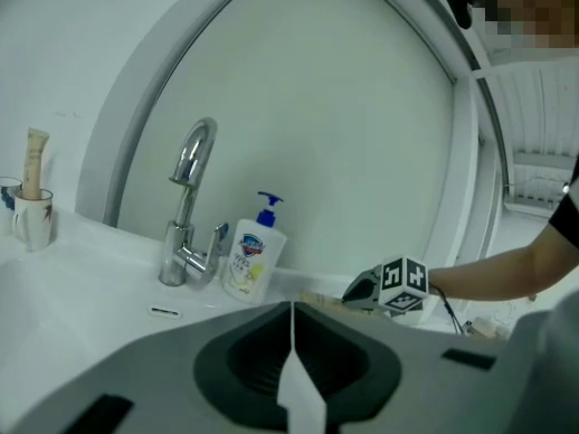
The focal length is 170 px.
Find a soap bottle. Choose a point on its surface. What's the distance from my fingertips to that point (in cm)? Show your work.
Where the fingertips would meet: pixel (306, 297), depth ≈ 11.0 cm
Soap bottle: pixel (252, 260), depth ≈ 27.2 cm
Forward = object depth - fingertip depth = 27.2 - 11.0 = 16.2 cm
Right of the fingertips ≈ -7.9 cm
Down from the fingertips ≈ 1.4 cm
Straight-line distance = √(forward² + right² + down²) = √(16.2² + (-7.9)² + 1.4²) = 18.1 cm
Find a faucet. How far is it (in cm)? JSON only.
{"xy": [189, 204], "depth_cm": 23.1}
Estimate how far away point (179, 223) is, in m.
0.232
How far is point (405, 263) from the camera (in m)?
0.258
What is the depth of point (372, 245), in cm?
72.2
